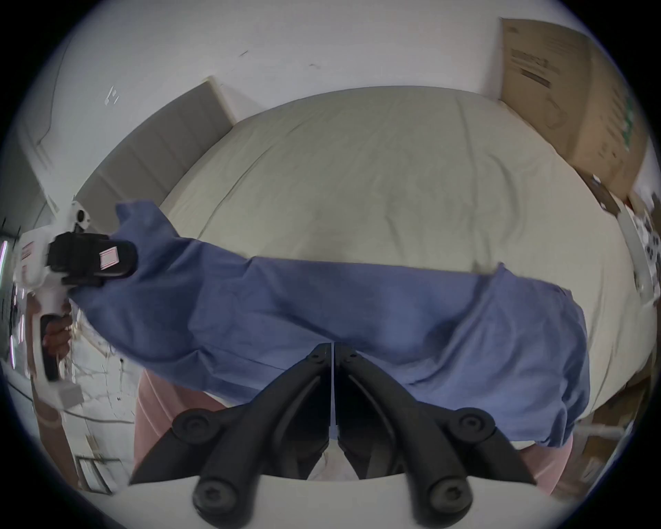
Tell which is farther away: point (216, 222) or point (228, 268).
Point (216, 222)
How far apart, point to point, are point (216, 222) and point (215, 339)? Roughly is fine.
25 centimeters
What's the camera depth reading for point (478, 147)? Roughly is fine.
28 centimeters
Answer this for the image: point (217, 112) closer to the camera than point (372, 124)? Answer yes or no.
No
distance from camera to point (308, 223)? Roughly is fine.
28 centimeters
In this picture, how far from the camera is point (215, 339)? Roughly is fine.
21 centimeters
